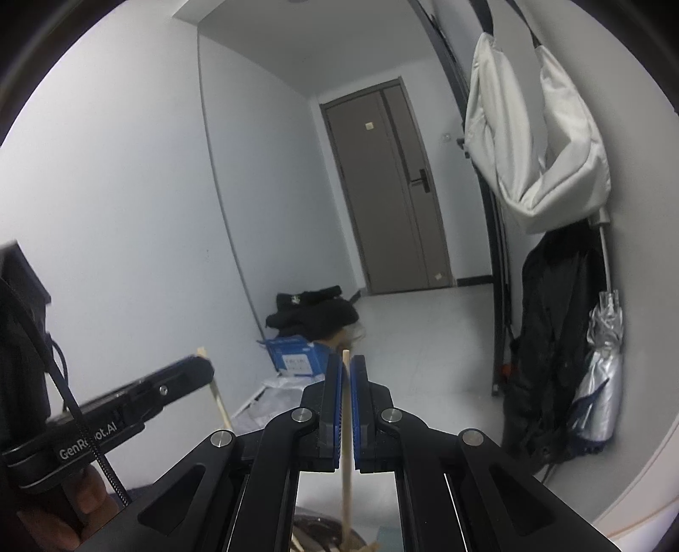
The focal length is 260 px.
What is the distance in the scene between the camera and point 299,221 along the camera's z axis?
1.788m

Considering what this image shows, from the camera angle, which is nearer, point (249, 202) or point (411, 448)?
point (411, 448)

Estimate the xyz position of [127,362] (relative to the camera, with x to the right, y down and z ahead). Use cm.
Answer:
(-78.7, 24.3, 67.0)

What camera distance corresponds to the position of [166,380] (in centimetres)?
11.5

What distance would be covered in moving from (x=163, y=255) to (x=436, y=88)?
7.635 feet

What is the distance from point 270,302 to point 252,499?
57.18 inches

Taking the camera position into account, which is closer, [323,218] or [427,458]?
[427,458]

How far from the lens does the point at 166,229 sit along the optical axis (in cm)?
87.3

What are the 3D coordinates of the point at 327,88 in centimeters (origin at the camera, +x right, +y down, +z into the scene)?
(-19.6, -201.8, 198.1)

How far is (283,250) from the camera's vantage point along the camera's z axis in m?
1.591

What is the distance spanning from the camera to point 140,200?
0.747 m

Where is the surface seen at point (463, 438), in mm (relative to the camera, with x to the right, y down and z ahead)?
(37, 46, 69)

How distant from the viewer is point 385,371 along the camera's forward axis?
1.327 metres

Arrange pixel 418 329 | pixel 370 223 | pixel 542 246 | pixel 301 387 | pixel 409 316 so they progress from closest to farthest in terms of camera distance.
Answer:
pixel 542 246
pixel 301 387
pixel 418 329
pixel 409 316
pixel 370 223

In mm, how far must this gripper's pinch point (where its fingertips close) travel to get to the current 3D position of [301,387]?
1118

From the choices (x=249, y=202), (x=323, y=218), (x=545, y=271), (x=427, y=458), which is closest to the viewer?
(x=427, y=458)

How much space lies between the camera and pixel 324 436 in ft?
0.243

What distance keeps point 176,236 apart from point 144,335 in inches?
16.92

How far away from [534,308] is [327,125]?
250.3 centimetres

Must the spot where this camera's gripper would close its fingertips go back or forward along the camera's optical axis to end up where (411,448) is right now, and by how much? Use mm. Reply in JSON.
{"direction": "back", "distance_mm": 62}

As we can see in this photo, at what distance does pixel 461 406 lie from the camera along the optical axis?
0.927m

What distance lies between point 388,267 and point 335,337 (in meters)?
1.284

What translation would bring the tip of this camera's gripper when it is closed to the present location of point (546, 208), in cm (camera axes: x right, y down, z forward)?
(21.9, -13.2, 8.7)

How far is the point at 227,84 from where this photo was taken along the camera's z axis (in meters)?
1.128

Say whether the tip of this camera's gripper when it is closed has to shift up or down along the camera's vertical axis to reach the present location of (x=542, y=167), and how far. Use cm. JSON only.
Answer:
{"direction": "up", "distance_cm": 20.1}

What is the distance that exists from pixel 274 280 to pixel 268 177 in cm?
67.6

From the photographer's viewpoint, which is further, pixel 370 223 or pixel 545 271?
pixel 370 223
